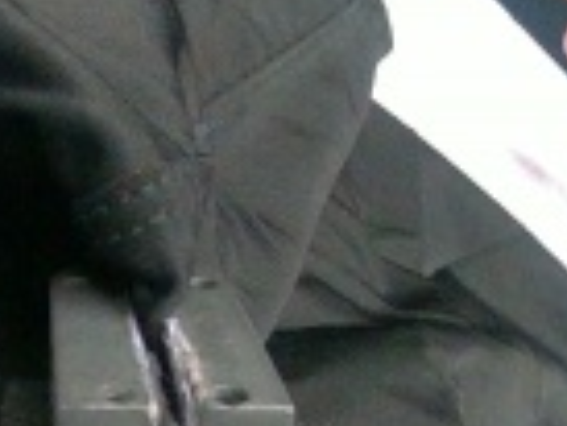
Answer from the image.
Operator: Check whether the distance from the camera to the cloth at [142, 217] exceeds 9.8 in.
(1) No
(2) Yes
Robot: 1
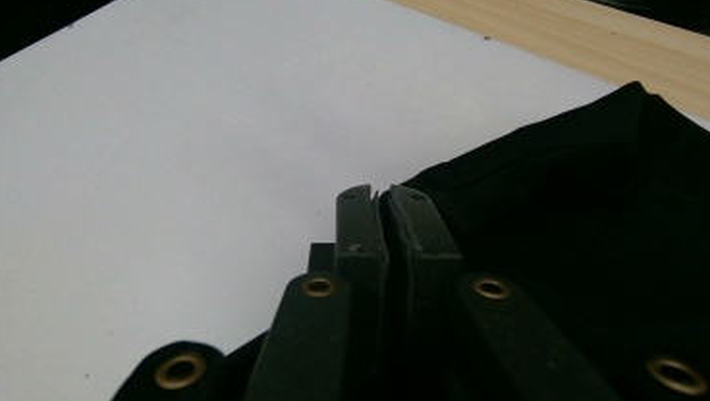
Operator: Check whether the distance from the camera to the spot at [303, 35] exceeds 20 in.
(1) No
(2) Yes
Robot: 1
